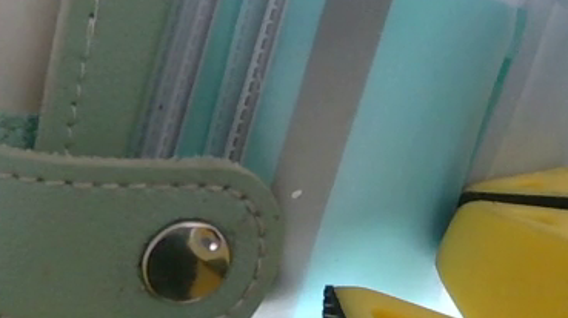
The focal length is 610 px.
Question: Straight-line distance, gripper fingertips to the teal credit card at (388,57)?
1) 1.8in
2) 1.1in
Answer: 1

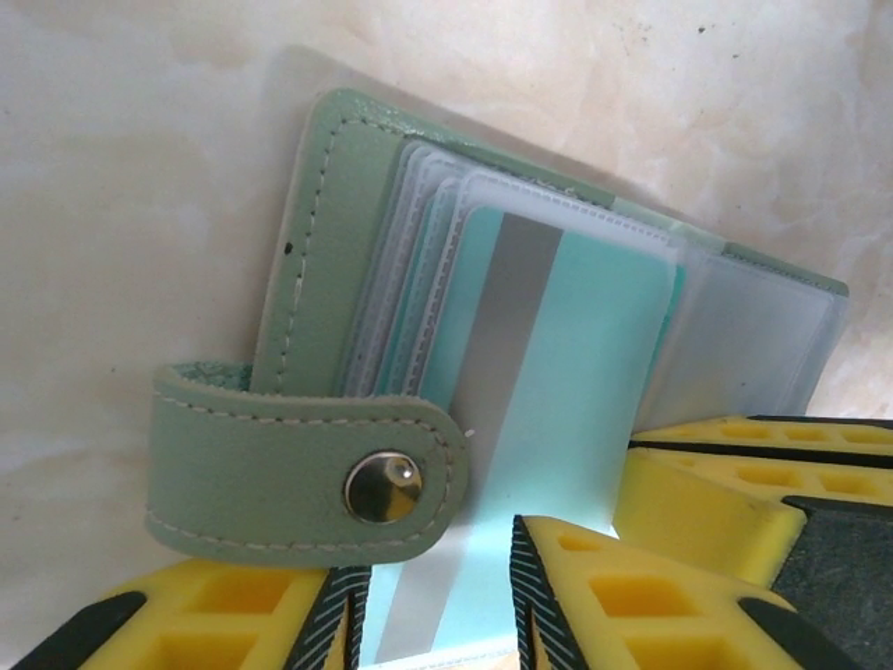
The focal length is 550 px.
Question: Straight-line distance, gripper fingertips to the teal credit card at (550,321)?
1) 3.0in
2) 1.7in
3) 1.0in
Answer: 2

